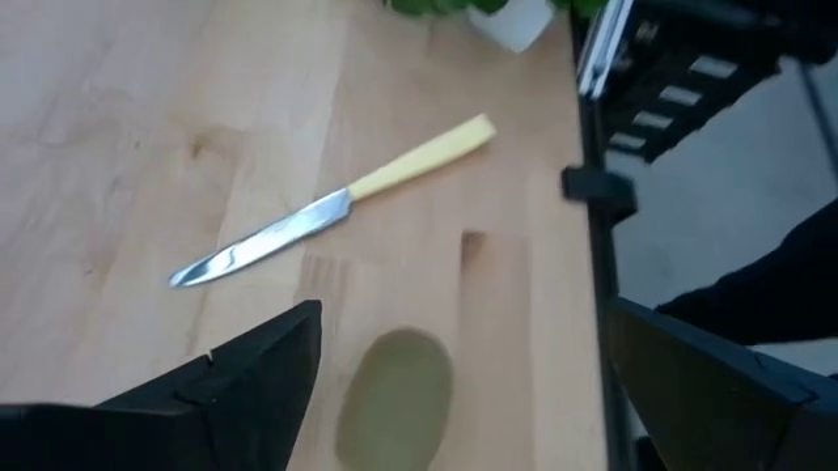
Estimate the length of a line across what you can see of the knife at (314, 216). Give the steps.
Actual size ≈ 21.4 cm
Edges: (178, 287), (491, 126)
Size in pixels = √((491 - 178)² + (287 - 126)²) = 352 px
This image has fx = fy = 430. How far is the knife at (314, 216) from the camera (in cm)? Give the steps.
Depth = focal length × actual size / size in pixels = 430 × 21.4 / 352 = 26.1 cm
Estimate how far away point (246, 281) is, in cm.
23.0
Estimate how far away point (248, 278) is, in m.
0.231
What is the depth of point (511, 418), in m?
0.233
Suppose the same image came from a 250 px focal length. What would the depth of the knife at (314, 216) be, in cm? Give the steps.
Depth = focal length × actual size / size in pixels = 250 × 21.4 / 352 = 15.2 cm
